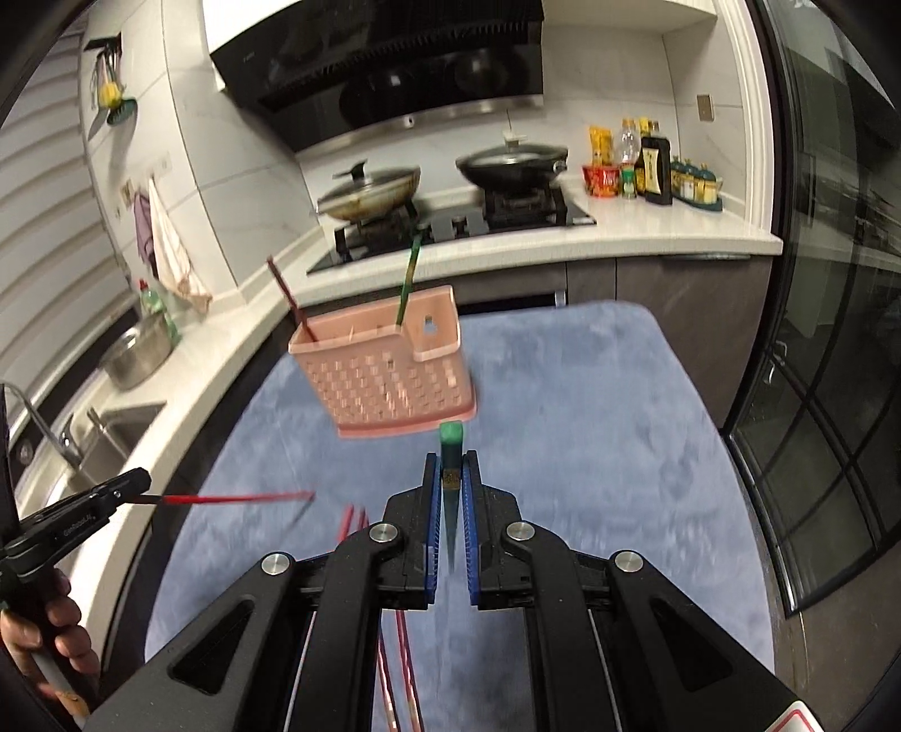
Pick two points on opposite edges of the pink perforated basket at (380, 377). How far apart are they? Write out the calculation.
Actual size ≈ 16.2 cm
Opposite edges: (367, 304), (396, 434)
Size in pixels = √((396 - 367)² + (434 - 304)²) = 133 px
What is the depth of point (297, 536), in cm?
33.4
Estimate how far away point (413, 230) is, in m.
0.95
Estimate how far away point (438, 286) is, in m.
0.76
